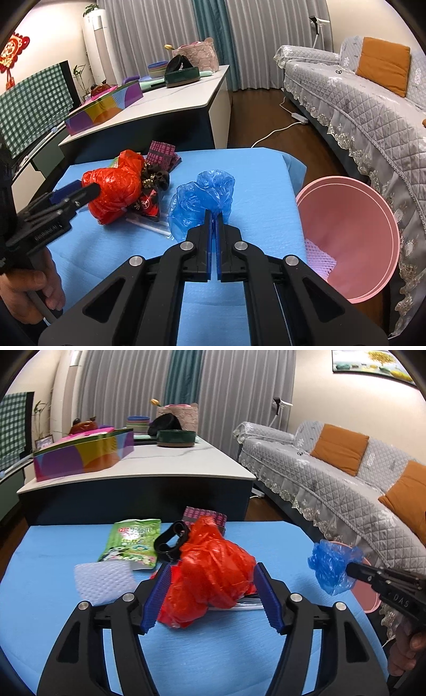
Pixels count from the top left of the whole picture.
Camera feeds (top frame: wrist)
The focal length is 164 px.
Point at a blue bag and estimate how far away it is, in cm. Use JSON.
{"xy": [202, 198], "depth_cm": 13.5}
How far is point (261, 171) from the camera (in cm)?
27.3
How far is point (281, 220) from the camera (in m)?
0.197
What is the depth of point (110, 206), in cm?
18.0
